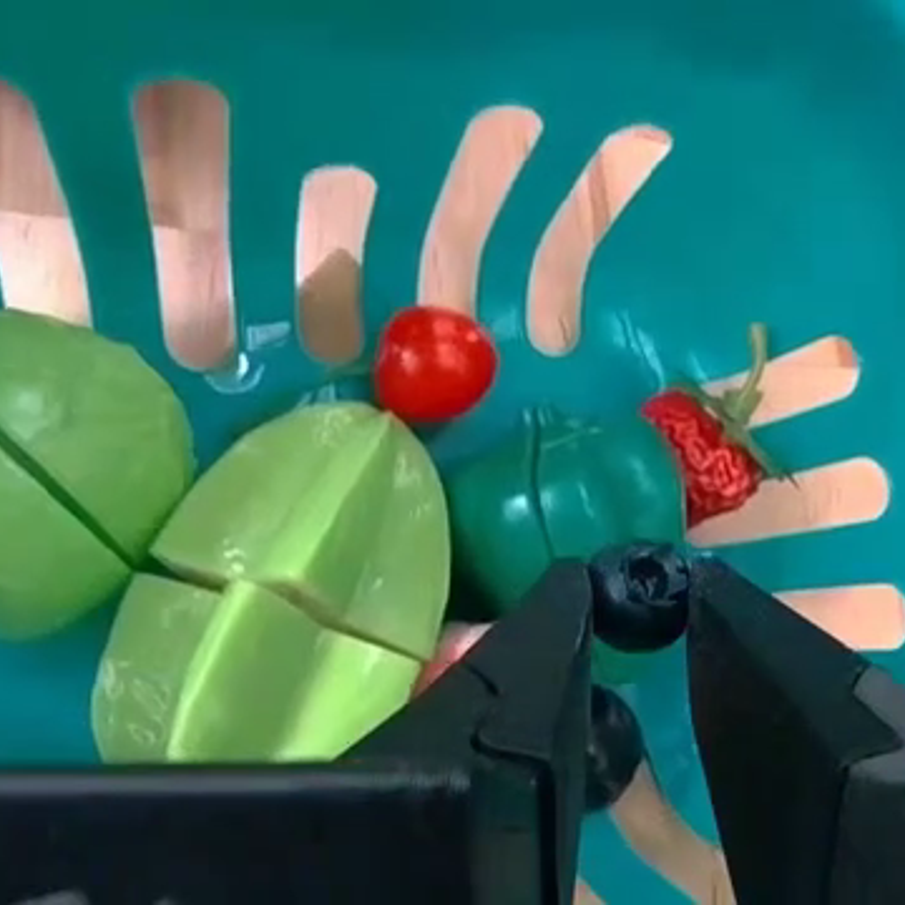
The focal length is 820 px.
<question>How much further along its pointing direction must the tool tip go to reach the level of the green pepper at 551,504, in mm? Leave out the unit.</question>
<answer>41</answer>
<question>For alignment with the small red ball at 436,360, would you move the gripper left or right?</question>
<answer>left</answer>
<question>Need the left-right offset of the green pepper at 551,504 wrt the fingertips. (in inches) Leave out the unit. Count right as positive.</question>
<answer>-0.6</answer>
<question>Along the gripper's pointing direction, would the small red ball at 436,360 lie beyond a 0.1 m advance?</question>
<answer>Nope</answer>
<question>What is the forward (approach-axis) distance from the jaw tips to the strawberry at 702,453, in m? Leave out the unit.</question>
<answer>0.065</answer>
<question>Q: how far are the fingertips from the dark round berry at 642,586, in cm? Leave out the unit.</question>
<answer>0.7</answer>
